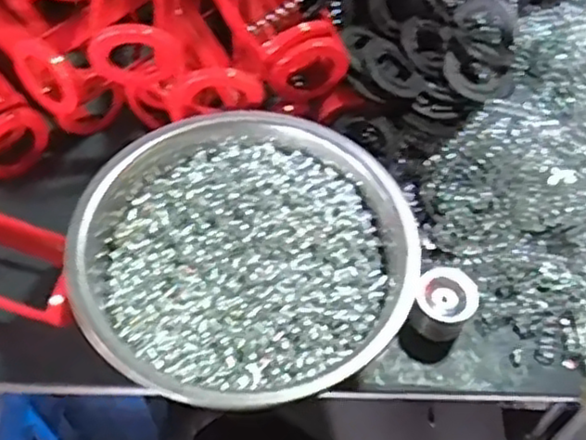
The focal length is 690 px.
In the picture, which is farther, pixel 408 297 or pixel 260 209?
pixel 260 209

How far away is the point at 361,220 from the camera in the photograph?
413 mm

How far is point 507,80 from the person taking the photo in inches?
19.29

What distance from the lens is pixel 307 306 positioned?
0.387 m

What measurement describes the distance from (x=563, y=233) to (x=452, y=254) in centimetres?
7.7

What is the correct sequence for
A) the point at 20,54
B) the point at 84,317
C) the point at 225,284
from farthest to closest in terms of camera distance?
the point at 20,54, the point at 225,284, the point at 84,317

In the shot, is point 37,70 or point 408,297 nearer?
point 408,297

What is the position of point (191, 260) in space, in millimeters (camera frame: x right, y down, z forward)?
(-61, 24, 414)

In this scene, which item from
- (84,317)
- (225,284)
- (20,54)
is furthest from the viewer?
(20,54)

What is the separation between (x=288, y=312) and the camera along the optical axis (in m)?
0.384

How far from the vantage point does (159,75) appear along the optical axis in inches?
17.48

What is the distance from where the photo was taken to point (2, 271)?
44.3 centimetres

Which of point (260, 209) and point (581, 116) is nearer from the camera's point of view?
point (260, 209)

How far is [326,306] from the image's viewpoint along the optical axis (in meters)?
0.388

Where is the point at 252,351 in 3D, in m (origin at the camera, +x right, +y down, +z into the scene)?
(-0.022, 0.071, 0.371)

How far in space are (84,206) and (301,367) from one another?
14.8 cm

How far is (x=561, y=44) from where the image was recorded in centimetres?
51.7

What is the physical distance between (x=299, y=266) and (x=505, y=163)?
16.9cm

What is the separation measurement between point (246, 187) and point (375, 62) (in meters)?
0.125

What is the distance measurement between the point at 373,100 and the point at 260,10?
10.9 centimetres

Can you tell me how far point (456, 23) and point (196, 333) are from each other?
310 mm

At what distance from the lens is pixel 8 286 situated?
0.436 m

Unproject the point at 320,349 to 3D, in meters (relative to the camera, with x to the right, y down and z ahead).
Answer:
(0.015, 0.071, 0.376)
